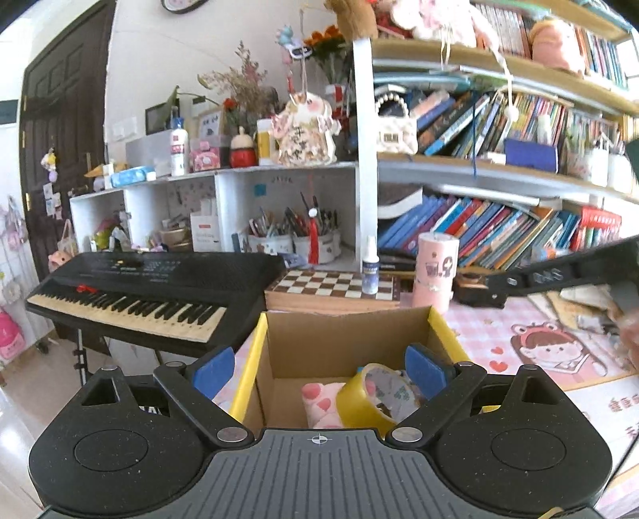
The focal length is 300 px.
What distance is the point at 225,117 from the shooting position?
835mm

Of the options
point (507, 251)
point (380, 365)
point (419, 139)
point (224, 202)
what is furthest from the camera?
point (224, 202)

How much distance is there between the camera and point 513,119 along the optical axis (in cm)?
50.6

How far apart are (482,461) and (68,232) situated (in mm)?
1913

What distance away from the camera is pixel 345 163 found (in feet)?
2.286

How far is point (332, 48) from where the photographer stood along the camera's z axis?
671 millimetres

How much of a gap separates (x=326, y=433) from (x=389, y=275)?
65.3 centimetres

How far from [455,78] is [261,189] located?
2.350 feet

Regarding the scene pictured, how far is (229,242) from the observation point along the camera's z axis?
0.867m

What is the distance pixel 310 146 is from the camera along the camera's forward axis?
62.6 cm

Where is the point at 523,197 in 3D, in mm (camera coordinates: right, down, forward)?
(538, -207, 638)

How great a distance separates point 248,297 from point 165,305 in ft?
0.694

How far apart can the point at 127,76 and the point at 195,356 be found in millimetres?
1289

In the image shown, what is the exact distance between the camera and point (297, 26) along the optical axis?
0.739 metres

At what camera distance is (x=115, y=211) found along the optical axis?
3.623 feet

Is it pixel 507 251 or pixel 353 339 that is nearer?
pixel 353 339

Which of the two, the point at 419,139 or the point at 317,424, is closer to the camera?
the point at 317,424

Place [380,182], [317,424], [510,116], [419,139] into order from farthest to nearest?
1. [380,182]
2. [419,139]
3. [510,116]
4. [317,424]

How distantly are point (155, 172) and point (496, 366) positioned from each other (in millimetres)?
1116

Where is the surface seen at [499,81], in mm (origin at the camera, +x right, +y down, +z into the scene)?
(419, -455, 494)

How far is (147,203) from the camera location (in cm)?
95.7

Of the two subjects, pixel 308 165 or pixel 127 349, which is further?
pixel 127 349

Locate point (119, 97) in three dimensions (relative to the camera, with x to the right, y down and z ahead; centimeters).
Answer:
(-92.0, -81.4, 94.5)
